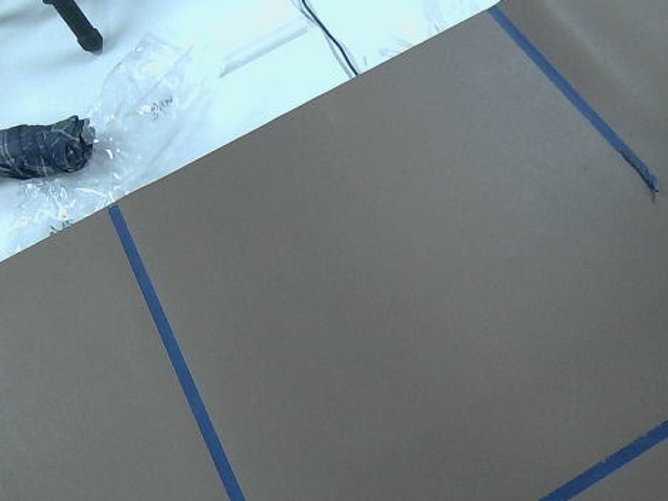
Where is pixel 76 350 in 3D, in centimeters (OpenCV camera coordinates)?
(-21.0, 8.2, 55.2)

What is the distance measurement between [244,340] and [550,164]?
0.964ft

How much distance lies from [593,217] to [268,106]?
403 mm

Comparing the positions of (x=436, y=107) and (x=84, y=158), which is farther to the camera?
(x=84, y=158)

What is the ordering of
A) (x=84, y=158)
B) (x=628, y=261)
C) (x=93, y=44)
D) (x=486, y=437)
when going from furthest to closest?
1. (x=93, y=44)
2. (x=84, y=158)
3. (x=628, y=261)
4. (x=486, y=437)

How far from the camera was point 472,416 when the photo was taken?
47.0 centimetres

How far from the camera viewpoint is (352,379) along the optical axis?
1.636 feet

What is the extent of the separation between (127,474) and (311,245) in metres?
0.23

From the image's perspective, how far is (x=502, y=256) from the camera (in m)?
0.52

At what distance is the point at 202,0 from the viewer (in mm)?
873

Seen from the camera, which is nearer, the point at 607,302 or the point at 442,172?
the point at 607,302

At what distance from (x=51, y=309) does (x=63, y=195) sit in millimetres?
208

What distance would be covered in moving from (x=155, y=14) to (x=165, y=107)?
0.593 feet

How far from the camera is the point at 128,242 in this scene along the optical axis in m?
0.59

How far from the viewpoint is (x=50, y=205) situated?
2.431ft

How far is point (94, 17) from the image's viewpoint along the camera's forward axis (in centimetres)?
89.0

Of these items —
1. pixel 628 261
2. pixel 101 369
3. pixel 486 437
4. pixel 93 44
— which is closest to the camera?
pixel 486 437

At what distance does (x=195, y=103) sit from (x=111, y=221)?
8.85 inches

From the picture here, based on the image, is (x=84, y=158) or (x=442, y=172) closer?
(x=442, y=172)

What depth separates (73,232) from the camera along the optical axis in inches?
23.92

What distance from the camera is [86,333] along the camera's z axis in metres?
0.56

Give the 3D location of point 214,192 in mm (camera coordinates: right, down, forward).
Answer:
(-106, -51, 601)

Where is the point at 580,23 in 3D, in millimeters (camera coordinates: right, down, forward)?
(231, -213, 618)
